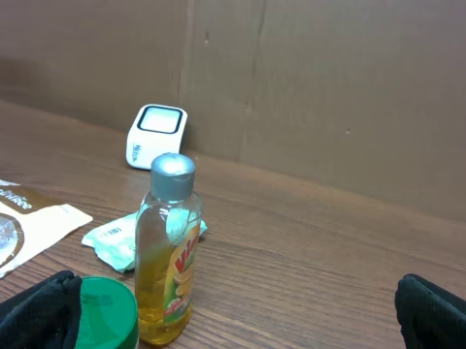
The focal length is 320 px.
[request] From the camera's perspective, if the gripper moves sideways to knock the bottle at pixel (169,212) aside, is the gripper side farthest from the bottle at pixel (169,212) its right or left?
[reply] right
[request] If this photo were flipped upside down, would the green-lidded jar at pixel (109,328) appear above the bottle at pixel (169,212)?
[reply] yes
